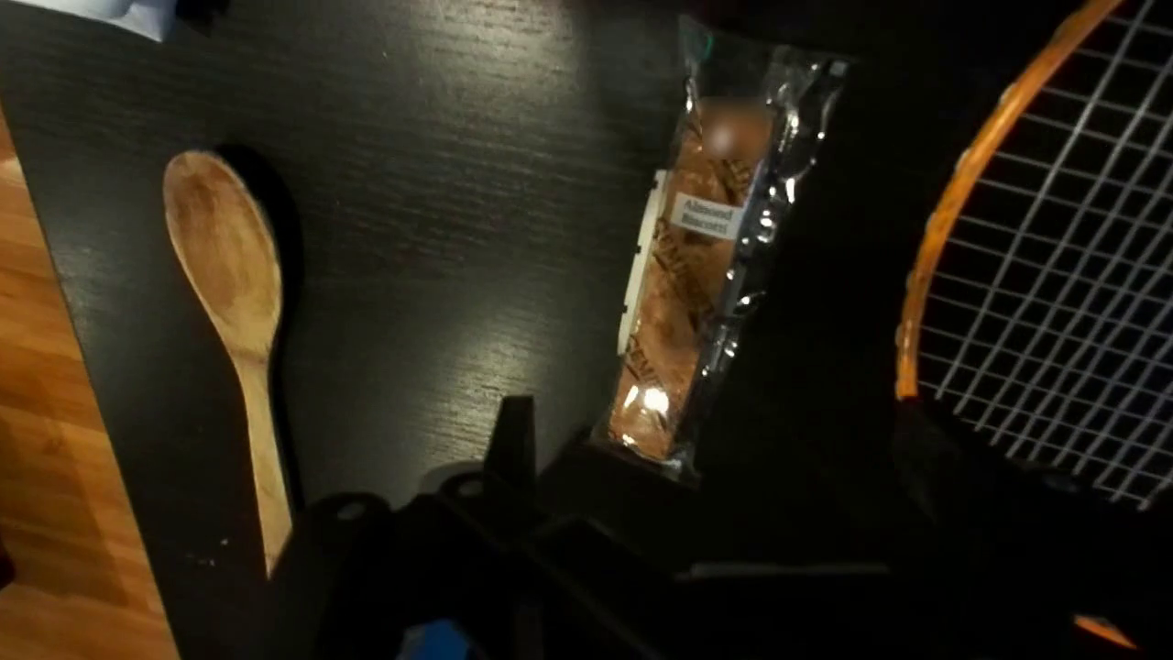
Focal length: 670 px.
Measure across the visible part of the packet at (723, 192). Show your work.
Physical size ≈ 14.6 cm
Endpoints: (650, 460), (764, 43)
Size in the image = √((764 - 650)² + (460 - 43)²) = 432 px
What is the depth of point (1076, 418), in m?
0.226
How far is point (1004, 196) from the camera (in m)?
0.198
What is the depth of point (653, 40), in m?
0.203
